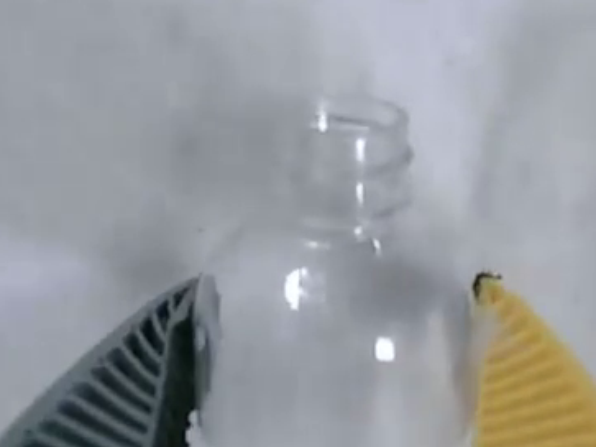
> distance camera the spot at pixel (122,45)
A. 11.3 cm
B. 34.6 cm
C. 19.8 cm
A. 11.3 cm
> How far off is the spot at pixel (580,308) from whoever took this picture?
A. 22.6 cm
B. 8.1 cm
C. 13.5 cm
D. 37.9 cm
C. 13.5 cm
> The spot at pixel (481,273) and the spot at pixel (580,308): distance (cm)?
2.0 cm
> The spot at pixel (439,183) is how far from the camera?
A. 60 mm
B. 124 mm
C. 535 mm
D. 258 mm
B. 124 mm
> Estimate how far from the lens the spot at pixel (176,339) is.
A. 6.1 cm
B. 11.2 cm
B. 11.2 cm
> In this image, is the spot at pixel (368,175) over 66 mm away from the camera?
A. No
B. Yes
B. Yes
